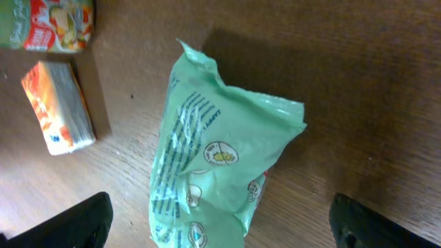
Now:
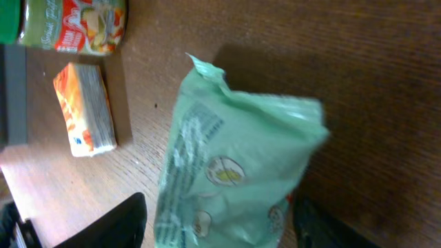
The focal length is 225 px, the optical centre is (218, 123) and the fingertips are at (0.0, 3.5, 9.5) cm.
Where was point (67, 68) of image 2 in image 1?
[38, 67]
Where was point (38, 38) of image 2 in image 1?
[7, 37]
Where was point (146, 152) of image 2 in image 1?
[126, 142]
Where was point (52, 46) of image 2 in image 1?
[21, 45]
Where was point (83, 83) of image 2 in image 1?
[56, 81]
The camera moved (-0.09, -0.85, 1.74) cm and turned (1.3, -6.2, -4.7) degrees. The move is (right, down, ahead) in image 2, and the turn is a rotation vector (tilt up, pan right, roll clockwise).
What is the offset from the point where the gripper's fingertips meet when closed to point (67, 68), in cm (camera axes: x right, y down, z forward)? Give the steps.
In image 1: (38, 67)
Lens distortion: small
Corrected for the turn = (38, 67) rotated by (-1.3, 6.2, 4.7) degrees = (80, 64)
Disparity in x = 80 - 67 = 13 px
Pixels from centre = 80 - 218 = -138 px
Depth = (focal length · move right - pixels from centre · move ahead) / disparity = (225 · (-0.09) - (-138) · 1.74) / 13 = (-20.25 - (-240.12)) / 13 = 219.87 / 13 = 16.9 cm
Right of the camera ≈ -11.5 cm
Down from the camera ≈ -4.2 cm
Offset = (right, down, depth) - fingertips = (-11.5, -4.2, 16.9) - (0.0, 3.5, 9.5) = (-11.5, -7.7, 7.4) cm
Between the fingers? no
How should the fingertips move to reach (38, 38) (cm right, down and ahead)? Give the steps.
In image 1: (7, 37)
Lens distortion: small
Corrected for the turn = (7, 37) rotated by (-1.3, 6.2, 4.7) degrees = (57, 35)
Disparity in x = 57 - 38 = 19 px
Pixels from centre = 57 - 218 = -161 px
Depth = (focal length · move right - pixels from centre · move ahead) / disparity = (225 · (-0.09) - (-161) · 1.74) / 19 = (-20.25 - (-280.14)) / 19 = 259.89 / 19 = 13.7 cm
Right of the camera = (x - centre x) · depth / focal length = (38 - 218) · 13.7 / 225 = -11.0 cm
Down from the camera = (y - centre y) · depth / focal length = (38 - 123) · 13.7 / 225 = -5.2 cm
Offset = (right, down, depth) - fingertips = (-11.0, -5.2, 13.7) - (0.0, 3.5, 9.5) = (-11.0, -8.7, 4.2) cm
Between the fingers? no
